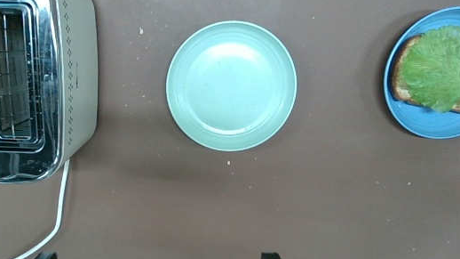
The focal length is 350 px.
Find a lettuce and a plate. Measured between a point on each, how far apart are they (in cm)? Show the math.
Lettuce: pixel (431, 72), depth ≈ 50.0 cm
Plate: pixel (231, 84), depth ≈ 54.3 cm
Difference across the image ≈ 28.8 cm
Depth difference = 54.3 - 50.0 = 4.3 cm
Distance = sqrt(difference across the image^2 + depth difference^2) = sqrt(28.8^2 + 4.3^2) = 29.1 cm
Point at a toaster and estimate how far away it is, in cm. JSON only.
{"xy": [30, 16], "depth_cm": 35.0}
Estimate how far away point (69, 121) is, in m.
0.41
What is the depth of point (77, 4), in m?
0.43
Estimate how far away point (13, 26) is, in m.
0.40
